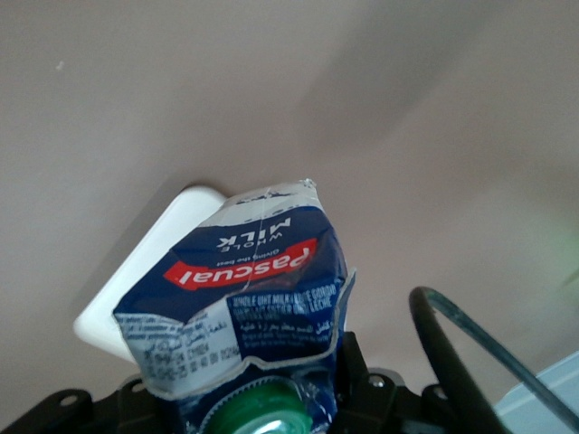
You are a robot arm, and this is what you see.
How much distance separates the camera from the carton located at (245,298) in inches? roughly 4 inches
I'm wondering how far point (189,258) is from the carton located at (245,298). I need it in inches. roughly 2 inches
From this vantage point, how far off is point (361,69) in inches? roughly 15 inches
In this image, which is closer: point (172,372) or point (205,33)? point (172,372)
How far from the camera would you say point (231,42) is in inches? roughly 14 inches
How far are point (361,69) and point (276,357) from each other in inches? roughly 13 inches
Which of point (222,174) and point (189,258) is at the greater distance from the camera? point (222,174)
